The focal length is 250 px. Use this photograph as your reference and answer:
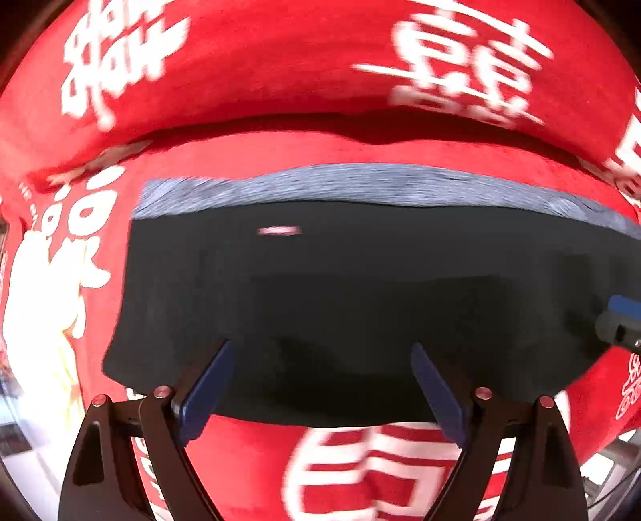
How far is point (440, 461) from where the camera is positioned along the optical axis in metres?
0.133

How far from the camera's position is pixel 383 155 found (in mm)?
209

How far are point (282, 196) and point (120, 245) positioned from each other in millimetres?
183

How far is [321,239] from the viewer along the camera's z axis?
17.2cm

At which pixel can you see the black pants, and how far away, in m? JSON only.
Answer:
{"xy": [341, 296], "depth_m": 0.164}

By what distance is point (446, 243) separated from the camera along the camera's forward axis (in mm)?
173

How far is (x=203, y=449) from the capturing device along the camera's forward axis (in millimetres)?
155

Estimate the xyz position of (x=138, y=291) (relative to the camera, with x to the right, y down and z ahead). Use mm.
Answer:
(-156, 16, 168)

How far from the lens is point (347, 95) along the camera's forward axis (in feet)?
0.569

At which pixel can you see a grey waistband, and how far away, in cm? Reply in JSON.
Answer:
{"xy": [360, 186], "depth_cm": 17.9}

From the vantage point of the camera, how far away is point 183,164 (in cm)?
21.1

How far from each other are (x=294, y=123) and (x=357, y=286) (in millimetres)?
173

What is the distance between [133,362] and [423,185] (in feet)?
0.940

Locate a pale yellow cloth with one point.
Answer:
[36, 320]

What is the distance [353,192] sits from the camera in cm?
17.8

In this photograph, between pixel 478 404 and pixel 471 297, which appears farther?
pixel 471 297

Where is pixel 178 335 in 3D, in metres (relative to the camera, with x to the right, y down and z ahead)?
(-0.104, 0.046, 0.155)

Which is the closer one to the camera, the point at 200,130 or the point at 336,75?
the point at 336,75

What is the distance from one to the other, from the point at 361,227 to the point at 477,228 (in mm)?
98

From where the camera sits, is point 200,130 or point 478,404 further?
point 200,130
